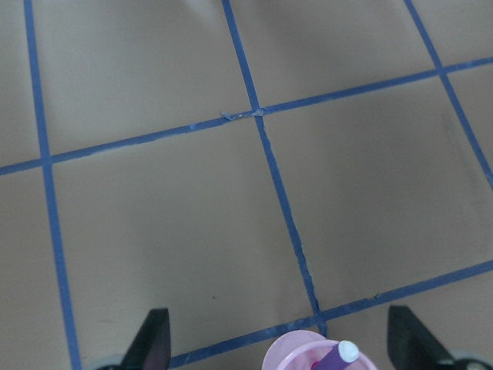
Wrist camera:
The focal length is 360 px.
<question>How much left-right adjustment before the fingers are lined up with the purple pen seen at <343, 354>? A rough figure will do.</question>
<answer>Right: 5 cm.</answer>
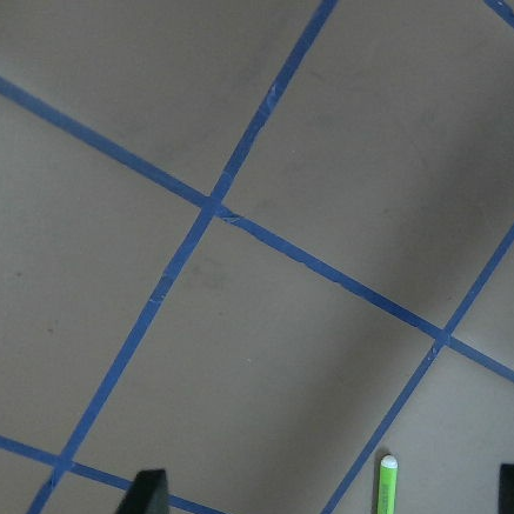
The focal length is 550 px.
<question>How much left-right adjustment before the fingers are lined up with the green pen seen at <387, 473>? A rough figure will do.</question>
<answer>Right: 8 cm.</answer>
